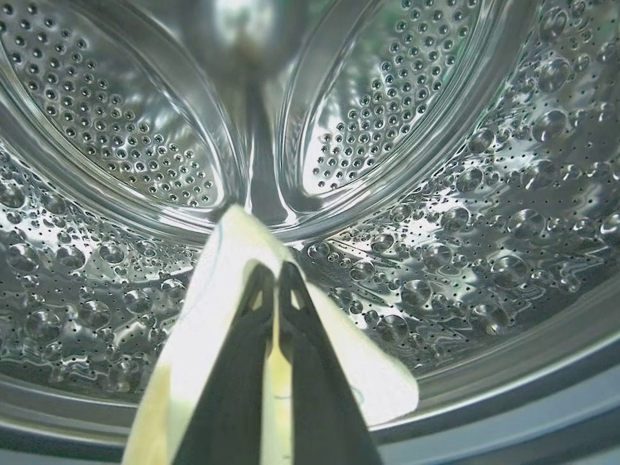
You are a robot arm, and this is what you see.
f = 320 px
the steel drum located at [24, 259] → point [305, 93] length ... 30 centimetres
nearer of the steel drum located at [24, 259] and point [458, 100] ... the steel drum located at [24, 259]
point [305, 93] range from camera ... 33 centimetres
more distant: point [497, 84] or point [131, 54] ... point [497, 84]
